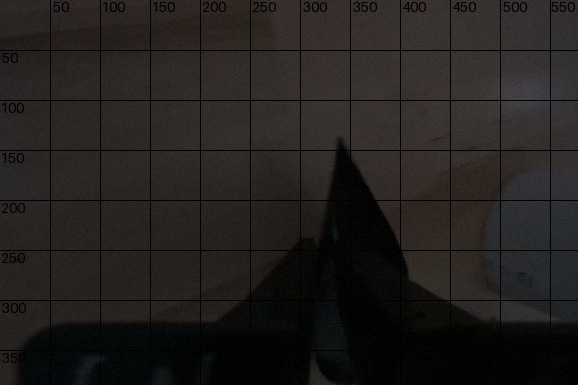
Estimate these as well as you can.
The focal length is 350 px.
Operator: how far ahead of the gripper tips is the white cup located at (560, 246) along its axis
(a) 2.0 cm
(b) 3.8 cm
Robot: b
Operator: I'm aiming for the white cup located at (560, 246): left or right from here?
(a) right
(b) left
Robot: a
